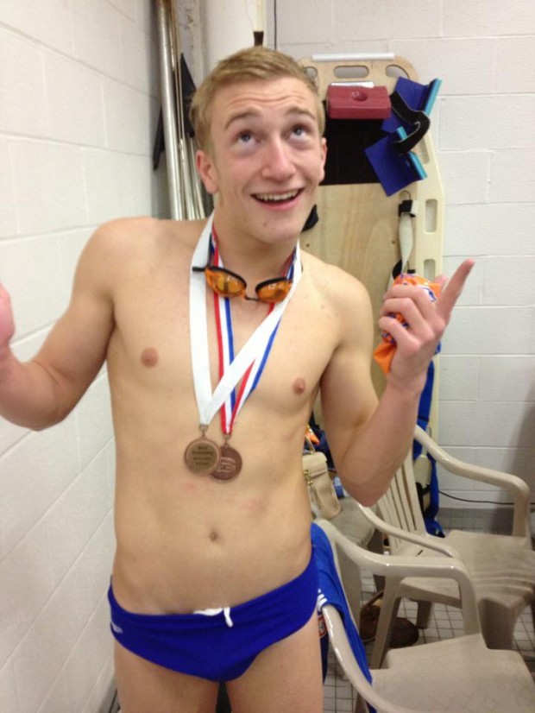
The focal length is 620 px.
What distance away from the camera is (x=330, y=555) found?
1.52 meters

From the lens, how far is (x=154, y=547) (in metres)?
1.07

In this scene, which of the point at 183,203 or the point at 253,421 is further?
the point at 183,203

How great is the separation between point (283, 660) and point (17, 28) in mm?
1366

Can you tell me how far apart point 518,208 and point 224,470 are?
215cm

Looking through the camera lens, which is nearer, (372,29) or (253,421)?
(253,421)

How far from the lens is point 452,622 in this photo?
7.84 ft

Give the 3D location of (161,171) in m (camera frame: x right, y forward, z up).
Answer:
(-0.40, 2.31, 0.69)

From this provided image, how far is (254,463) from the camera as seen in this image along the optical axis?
1.07 meters

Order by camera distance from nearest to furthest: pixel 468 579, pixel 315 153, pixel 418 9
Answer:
pixel 315 153 < pixel 468 579 < pixel 418 9

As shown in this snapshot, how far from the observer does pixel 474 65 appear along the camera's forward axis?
253 centimetres

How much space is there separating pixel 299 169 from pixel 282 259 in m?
0.17

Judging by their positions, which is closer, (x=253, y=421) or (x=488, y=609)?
(x=253, y=421)

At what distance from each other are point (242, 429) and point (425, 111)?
1.88 meters

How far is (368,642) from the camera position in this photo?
2.26m

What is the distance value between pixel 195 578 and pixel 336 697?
1.25 meters

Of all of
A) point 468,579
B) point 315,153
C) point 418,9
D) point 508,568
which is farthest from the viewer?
point 418,9

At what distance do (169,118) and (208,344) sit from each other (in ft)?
4.54

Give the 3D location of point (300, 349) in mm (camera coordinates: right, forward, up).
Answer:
(59, 1100, 13)

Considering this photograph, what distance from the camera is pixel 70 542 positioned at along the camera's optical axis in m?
1.60

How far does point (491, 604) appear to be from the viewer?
6.27 feet

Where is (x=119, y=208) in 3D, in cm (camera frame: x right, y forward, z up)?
(-46, 190, 46)

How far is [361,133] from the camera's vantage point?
2.48m
